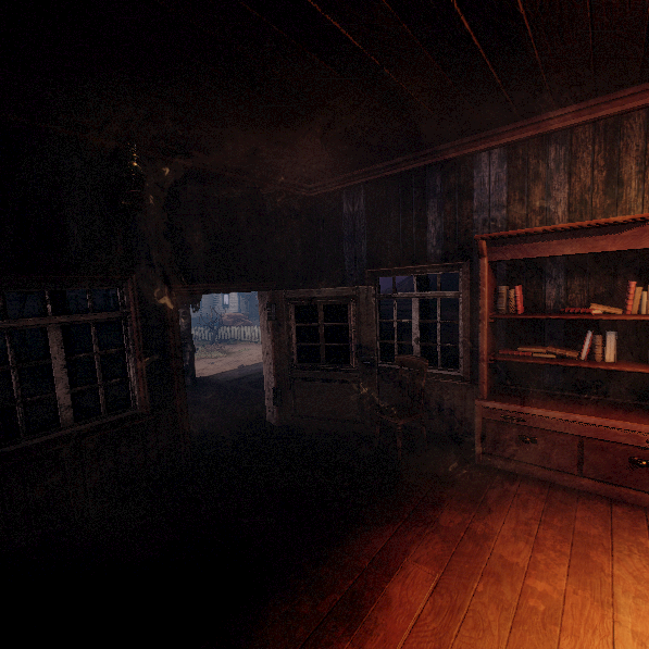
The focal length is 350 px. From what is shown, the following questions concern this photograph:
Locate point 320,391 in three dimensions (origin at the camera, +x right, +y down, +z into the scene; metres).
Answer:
(-0.08, 1.02, 5.28)

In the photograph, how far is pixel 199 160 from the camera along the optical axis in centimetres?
438

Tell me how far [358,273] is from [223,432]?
3328 mm

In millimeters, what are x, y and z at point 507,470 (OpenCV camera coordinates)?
(2087, 1671, 4036)

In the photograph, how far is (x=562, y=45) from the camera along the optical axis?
2.76 m

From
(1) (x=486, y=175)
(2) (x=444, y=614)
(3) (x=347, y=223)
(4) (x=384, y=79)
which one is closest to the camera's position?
(2) (x=444, y=614)

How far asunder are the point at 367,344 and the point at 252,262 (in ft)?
6.84

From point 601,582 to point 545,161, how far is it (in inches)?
157

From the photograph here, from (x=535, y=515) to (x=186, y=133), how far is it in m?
5.22

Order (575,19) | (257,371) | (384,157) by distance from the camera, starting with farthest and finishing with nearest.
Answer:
(257,371) > (384,157) > (575,19)

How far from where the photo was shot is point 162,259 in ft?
13.4

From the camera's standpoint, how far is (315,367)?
5.25 meters

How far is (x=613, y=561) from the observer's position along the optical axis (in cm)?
270

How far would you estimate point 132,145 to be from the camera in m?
3.74

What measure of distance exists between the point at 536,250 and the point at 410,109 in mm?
1965

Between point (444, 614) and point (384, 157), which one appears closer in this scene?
point (444, 614)

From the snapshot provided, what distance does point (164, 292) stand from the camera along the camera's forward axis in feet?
13.4

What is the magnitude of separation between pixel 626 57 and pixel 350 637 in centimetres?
485

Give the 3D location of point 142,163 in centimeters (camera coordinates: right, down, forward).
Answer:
(-206, -182, 389)

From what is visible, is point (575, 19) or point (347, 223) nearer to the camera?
point (575, 19)

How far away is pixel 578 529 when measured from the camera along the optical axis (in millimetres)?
3051

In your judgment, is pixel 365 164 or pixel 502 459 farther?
pixel 365 164

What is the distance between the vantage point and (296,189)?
5.79 m
